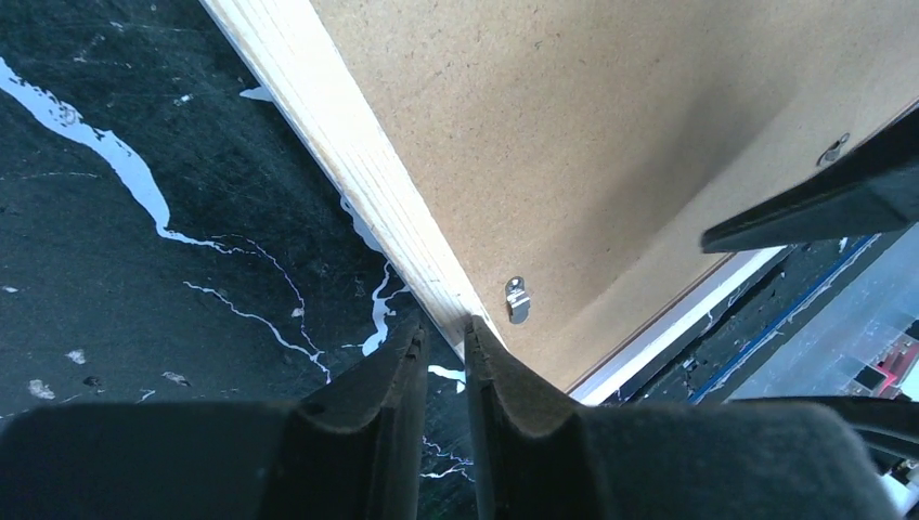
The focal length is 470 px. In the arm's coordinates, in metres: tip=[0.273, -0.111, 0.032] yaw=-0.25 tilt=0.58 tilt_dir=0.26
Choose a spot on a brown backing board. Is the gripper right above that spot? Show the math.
Brown backing board: at (595, 121)
Where the gripper would land: (443, 320)
Error right in the image ≈ 0.057 m
Error up in the image ≈ 0.054 m
Image right, in the arm's axes = (cos(yaw), sin(yaw)) = (cos(-0.25), sin(-0.25)) = (0.969, -0.247)
Image up, in the arm's axes = (-sin(yaw), cos(yaw)) = (0.247, 0.969)
Move = error right × image right + error up × image up = 0.057 × (0.969, -0.247) + 0.054 × (0.247, 0.969) = (0.069, 0.038) m
Goal = tip + move = (0.273, -0.111) + (0.069, 0.038) = (0.342, -0.073) m
Length of the move = √(0.069² + 0.038²) = 0.079 m
Lined up (within 0.02 m)? 0.079 ≥ 0.02, so no
